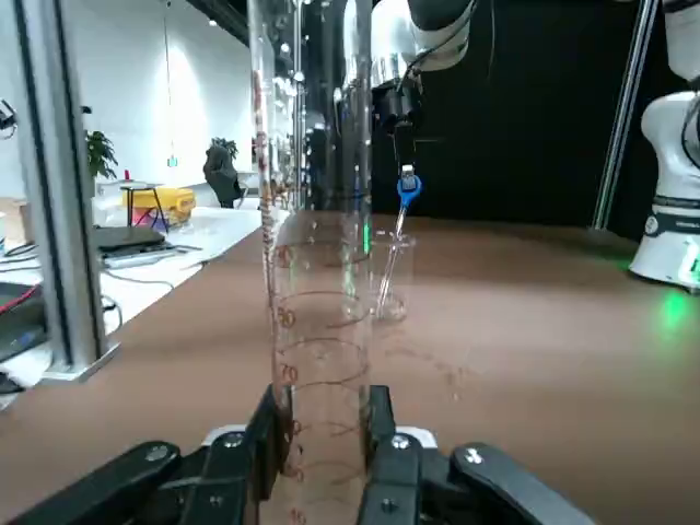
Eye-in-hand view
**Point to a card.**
Card not visible

**Find the upright graduated cylinder. Give the pixel, then the depth in cm.**
(x=318, y=361), 12 centimetres

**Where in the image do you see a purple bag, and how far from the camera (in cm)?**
Not in frame

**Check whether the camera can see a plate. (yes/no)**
No

